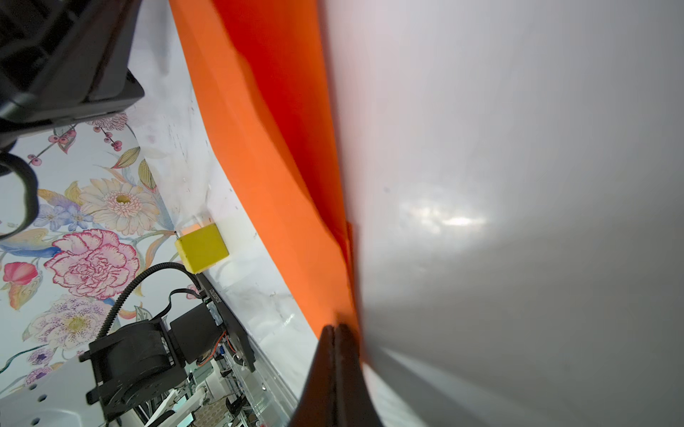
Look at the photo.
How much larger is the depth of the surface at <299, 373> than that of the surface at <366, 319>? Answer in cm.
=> 8.9 centimetres.
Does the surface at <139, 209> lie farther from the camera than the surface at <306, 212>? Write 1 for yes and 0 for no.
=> 1
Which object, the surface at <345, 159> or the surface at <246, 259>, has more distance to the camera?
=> The surface at <246, 259>.
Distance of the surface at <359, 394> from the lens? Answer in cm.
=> 6.2 centimetres.
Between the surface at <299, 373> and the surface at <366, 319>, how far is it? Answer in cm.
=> 12.3 centimetres.
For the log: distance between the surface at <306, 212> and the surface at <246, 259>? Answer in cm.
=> 11.4 centimetres.
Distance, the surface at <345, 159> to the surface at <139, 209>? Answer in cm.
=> 65.4 centimetres.
